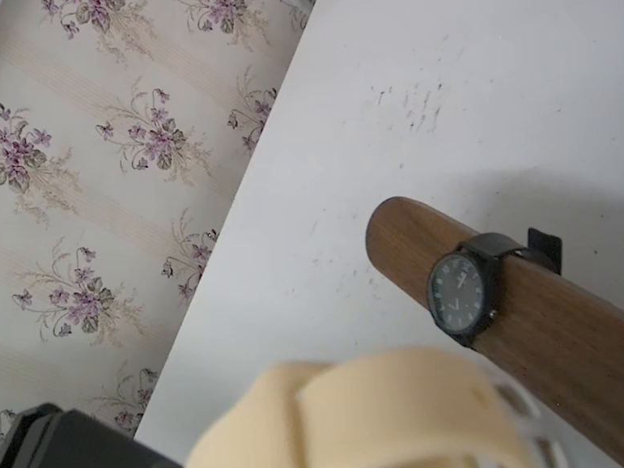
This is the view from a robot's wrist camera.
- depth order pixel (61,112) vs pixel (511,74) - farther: Pixel (61,112).
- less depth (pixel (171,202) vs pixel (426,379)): Pixel (426,379).
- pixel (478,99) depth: 49.6 cm.
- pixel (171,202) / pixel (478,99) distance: 42.7 cm.
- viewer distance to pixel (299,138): 67.2 cm.
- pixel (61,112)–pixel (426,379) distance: 68.0 cm.
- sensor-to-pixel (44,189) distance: 63.9 cm.
